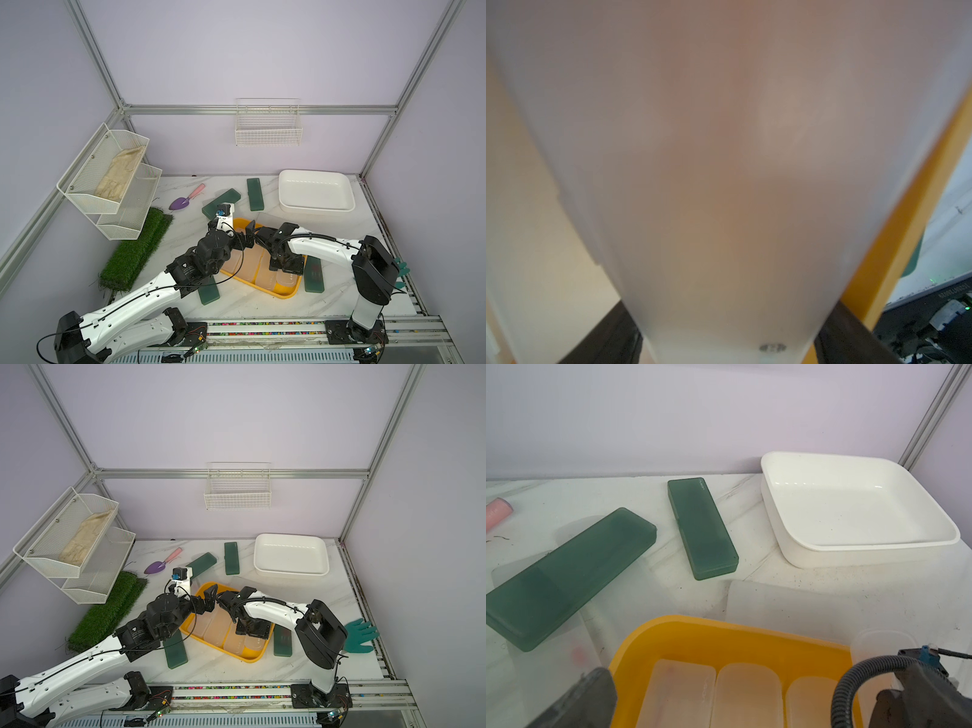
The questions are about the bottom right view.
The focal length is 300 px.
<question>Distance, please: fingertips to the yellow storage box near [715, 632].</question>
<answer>The fingertips are 23.9cm from the yellow storage box near [715, 632].</answer>
